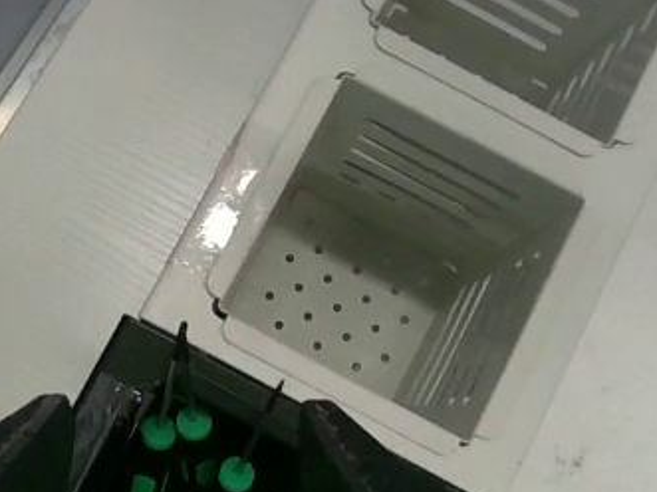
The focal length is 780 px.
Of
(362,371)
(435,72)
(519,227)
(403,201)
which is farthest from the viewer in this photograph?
(362,371)

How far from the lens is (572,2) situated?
0.972 ft

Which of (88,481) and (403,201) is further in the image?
(403,201)

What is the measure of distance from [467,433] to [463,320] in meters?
0.08

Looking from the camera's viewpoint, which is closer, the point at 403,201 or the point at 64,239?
the point at 403,201

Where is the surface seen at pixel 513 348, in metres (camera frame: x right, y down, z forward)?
(0.049, 0.028, 0.214)

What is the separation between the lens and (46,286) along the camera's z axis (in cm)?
31.8

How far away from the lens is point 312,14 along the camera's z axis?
0.22m

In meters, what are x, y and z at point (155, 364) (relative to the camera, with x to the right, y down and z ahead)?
(-0.044, 0.030, 0.194)

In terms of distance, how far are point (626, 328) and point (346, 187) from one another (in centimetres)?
15.2

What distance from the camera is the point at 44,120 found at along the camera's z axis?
335mm

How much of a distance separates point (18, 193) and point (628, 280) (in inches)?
10.69

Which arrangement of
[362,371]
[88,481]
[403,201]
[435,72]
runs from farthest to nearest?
[362,371]
[403,201]
[435,72]
[88,481]

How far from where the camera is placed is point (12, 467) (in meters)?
0.10

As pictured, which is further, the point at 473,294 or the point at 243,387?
the point at 473,294

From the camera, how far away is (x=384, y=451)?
0.366ft

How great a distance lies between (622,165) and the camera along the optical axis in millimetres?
227

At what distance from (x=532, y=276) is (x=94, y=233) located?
0.19 meters

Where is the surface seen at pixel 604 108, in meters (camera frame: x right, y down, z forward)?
(0.083, -0.041, 0.255)

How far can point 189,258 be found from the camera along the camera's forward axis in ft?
0.66

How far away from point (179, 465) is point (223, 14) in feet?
0.72

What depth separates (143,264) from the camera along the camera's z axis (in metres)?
0.33

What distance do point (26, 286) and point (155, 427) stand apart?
14.5 cm
